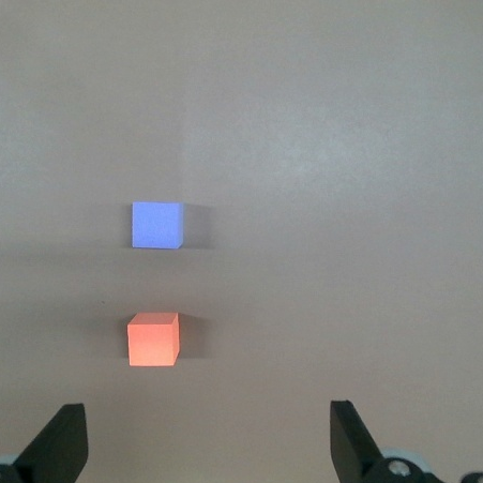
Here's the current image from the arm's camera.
| the blue block located at (159, 222) vertical alignment error from the tool axis, hand camera | up: 6.3 centimetres |
| Euclidean distance to the orange block located at (153, 331) from fingertips | 42.0 centimetres |
| approach-axis distance from fingertips to the blue block located at (159, 222) | 39.0 centimetres |
